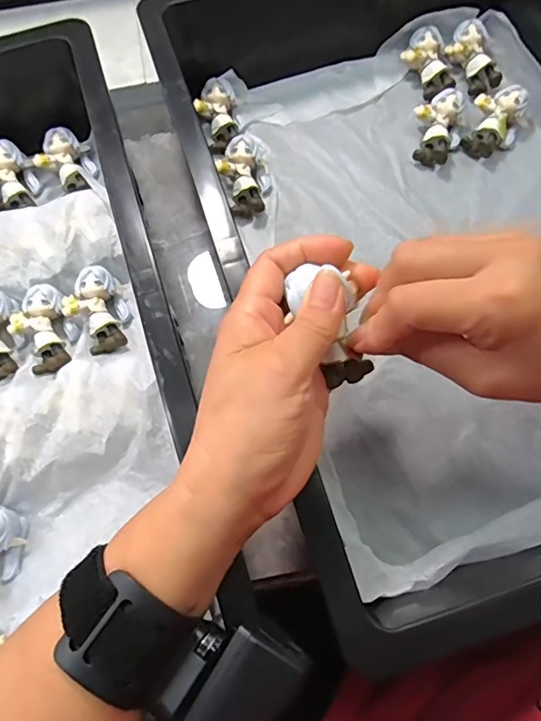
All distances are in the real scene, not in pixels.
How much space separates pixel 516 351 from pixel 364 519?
16.2 centimetres

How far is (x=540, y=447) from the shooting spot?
0.33 m

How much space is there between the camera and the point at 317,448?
0.23 meters

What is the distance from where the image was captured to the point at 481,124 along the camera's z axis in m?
0.40

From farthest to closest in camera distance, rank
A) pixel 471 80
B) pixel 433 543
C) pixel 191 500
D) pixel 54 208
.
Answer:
pixel 471 80 > pixel 54 208 > pixel 433 543 > pixel 191 500

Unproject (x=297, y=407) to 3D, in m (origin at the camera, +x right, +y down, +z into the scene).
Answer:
(0.010, 0.018, 0.192)

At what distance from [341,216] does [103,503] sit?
0.27 meters

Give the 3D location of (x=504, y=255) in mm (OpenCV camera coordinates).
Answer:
(91, -41, 195)

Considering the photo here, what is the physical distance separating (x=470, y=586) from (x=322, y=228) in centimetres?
26.6

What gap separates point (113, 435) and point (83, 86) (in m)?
0.23

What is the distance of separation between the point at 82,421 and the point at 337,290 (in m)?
0.19

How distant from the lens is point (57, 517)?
322mm

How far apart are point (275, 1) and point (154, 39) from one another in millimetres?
160

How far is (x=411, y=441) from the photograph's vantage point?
33.4 cm

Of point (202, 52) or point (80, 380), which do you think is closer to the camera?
point (80, 380)

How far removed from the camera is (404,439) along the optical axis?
0.34 meters

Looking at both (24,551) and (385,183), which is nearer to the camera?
(24,551)

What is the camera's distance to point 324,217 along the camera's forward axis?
39.6 cm

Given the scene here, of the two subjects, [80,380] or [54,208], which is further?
[54,208]

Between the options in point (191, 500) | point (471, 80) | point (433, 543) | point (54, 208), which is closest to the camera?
point (191, 500)

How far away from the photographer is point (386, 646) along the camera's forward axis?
0.22 metres

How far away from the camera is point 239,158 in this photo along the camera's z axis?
38.6cm

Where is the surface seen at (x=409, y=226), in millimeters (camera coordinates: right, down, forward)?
(107, -103, 387)
